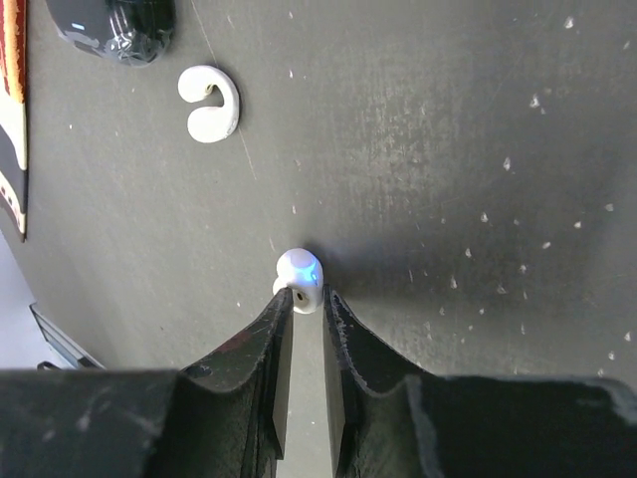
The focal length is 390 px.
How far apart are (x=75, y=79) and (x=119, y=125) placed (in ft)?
0.155

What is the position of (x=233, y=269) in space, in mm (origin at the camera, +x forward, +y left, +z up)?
(195, 42, -14)

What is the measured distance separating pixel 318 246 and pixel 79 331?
47.5 centimetres

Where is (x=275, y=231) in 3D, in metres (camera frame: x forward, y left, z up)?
(0.162, 0.018, 0.004)

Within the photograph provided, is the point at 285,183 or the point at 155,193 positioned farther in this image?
the point at 155,193

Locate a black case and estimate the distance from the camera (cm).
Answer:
[114, 24], 13.8 cm

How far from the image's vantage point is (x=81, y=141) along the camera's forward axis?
0.253 meters

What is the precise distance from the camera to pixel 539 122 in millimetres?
87

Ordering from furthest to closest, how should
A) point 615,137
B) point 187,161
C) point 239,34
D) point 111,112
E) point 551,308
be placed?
point 111,112
point 187,161
point 239,34
point 551,308
point 615,137

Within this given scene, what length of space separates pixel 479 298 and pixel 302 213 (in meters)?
0.069

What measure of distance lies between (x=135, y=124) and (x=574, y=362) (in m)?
0.211

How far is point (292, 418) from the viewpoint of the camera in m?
0.218

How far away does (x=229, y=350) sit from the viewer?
87mm

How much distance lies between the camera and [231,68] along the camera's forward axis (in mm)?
141

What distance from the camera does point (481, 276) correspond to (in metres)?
0.111

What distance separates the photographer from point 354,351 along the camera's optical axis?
0.087 meters

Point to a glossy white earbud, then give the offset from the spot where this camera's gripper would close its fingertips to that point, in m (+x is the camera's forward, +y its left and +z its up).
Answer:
(300, 276), offset (-0.006, 0.003, 0.008)

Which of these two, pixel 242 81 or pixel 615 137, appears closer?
pixel 615 137

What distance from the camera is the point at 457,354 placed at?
0.127 m
